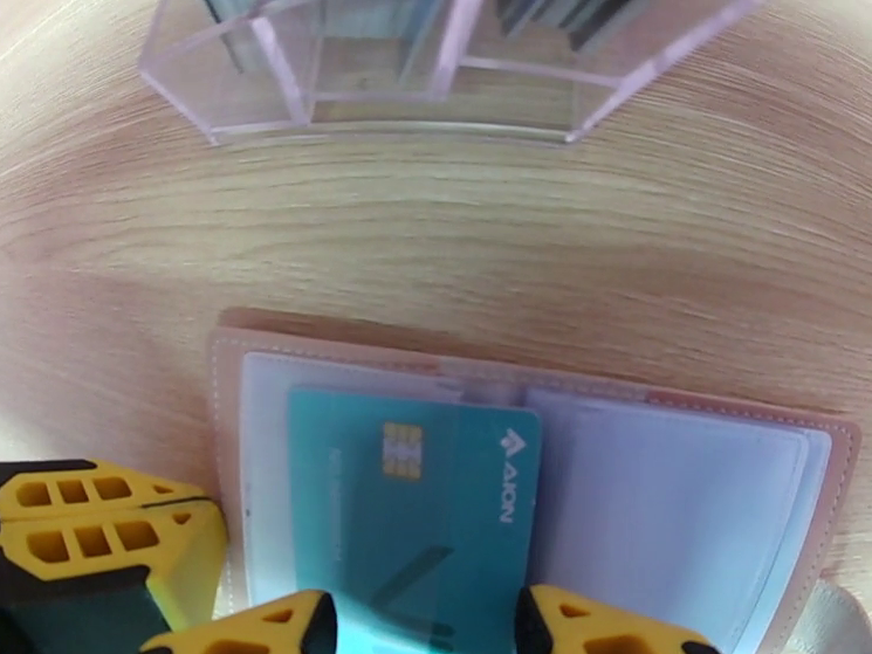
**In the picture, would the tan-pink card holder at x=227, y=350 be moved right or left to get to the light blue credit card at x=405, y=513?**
right

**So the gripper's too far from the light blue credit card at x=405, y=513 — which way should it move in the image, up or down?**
up

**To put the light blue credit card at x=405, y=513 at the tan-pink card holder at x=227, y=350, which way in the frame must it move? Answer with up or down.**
up

